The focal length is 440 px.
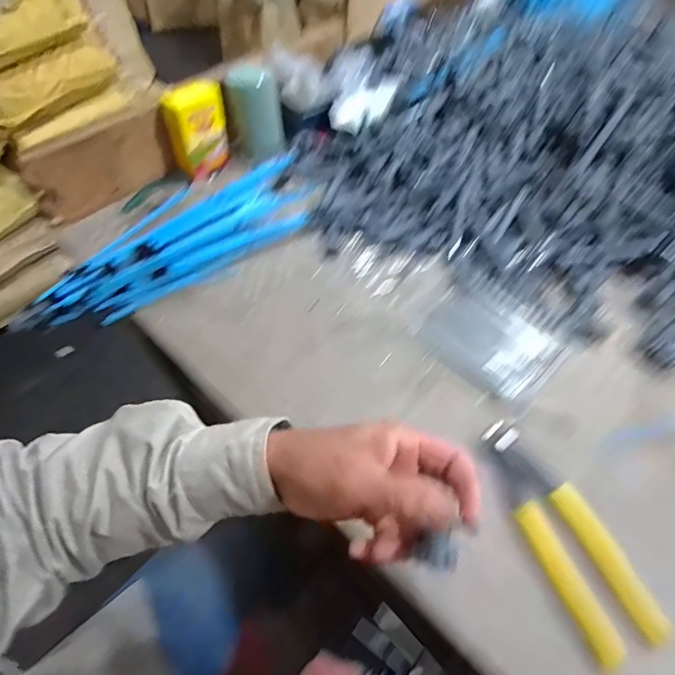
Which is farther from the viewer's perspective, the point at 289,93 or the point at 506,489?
the point at 289,93

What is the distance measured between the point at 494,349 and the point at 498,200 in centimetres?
19.1

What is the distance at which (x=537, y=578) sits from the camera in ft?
1.025

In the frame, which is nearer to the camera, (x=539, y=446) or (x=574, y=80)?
(x=539, y=446)

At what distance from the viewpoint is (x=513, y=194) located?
20.09 inches

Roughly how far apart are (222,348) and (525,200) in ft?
1.241

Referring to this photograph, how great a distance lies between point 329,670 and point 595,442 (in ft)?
0.895

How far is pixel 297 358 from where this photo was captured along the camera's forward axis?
44.3cm

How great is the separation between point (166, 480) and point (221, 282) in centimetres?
27.7

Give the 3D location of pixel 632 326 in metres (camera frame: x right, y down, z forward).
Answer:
(0.302, -0.012, 0.447)

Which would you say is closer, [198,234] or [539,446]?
[539,446]

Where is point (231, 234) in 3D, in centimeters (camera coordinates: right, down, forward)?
(-12.3, -12.1, 51.0)

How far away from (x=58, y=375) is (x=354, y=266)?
4.419ft

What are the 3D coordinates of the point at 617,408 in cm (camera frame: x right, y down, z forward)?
(25.0, 6.4, 38.9)

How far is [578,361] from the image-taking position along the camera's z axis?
41.7 centimetres

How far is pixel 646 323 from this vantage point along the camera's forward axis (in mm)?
445

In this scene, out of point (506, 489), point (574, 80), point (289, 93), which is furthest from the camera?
point (289, 93)

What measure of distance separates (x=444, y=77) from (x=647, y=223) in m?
0.317

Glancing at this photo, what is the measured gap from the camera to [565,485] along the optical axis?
335 millimetres

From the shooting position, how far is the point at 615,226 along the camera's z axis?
1.535 ft

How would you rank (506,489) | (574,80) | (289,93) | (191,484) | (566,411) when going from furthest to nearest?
(289,93) → (574,80) → (566,411) → (506,489) → (191,484)

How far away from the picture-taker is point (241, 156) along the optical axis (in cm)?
64.0

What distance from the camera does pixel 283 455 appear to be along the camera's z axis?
0.257m
